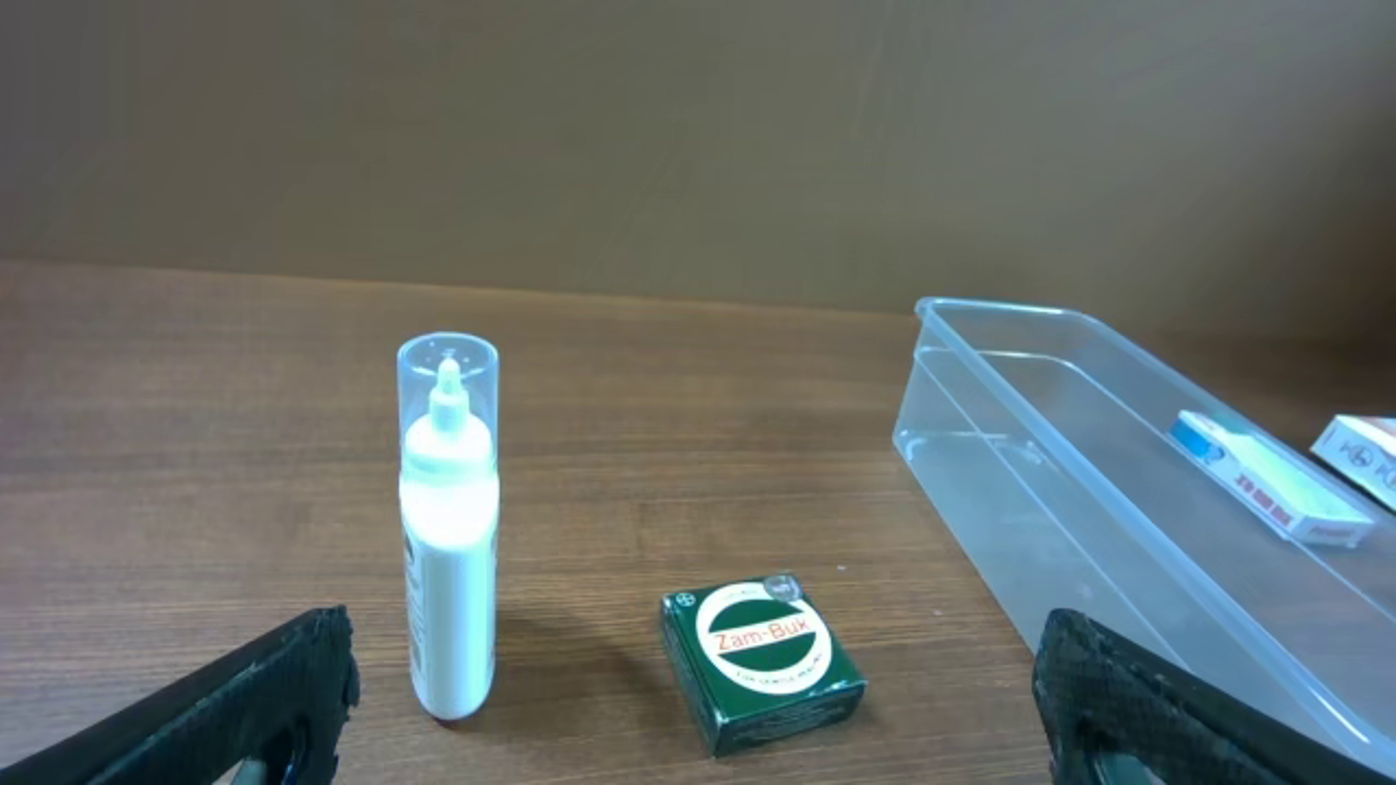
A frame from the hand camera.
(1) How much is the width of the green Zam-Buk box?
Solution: About 2.6 inches
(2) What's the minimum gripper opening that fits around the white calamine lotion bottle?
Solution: About 1.1 inches
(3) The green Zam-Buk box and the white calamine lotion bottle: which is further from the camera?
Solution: The green Zam-Buk box
